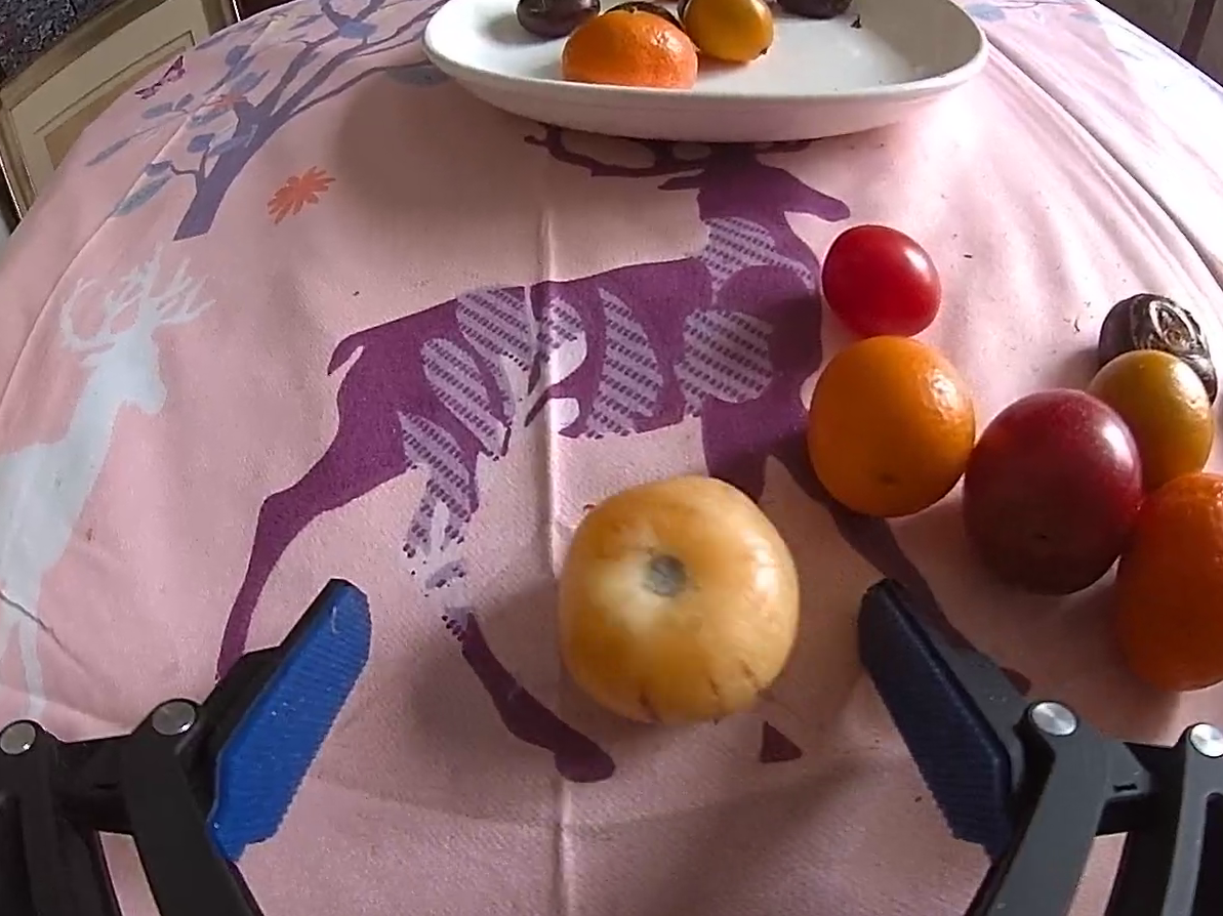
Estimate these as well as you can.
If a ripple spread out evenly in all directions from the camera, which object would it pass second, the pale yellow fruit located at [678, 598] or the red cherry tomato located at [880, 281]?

the red cherry tomato

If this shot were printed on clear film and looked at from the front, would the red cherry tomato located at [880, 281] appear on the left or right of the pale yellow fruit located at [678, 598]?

right

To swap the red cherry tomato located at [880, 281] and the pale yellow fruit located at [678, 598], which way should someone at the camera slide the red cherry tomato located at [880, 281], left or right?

left

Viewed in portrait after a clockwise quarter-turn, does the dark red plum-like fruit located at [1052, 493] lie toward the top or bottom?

bottom

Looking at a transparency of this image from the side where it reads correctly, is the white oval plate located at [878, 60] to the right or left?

right

